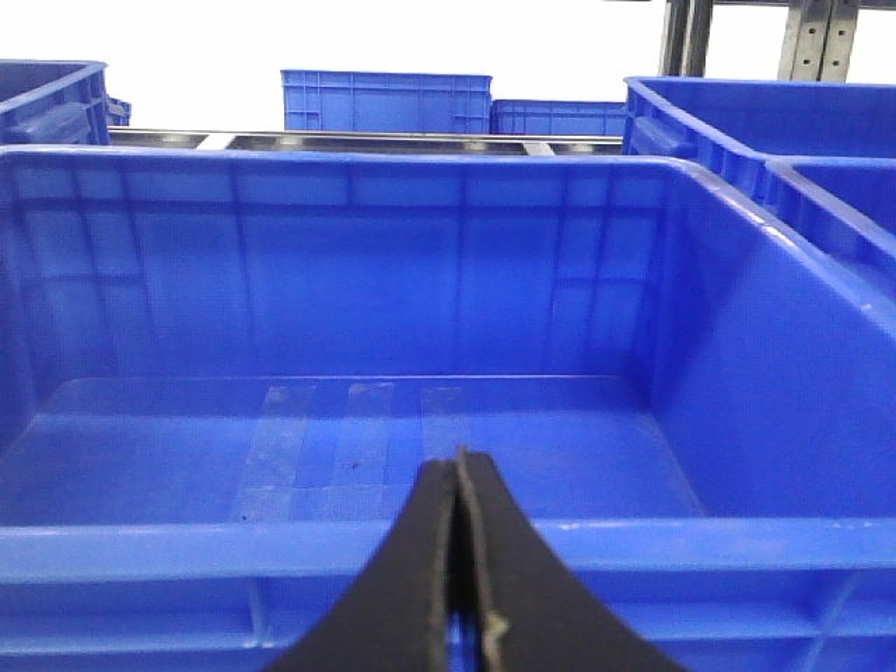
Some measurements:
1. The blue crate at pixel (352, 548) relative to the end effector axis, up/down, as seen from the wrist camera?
0.022 m down.
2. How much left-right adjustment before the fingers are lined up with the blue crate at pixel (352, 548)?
0.021 m left.
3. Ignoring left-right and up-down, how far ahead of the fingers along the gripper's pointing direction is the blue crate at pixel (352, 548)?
0.018 m.
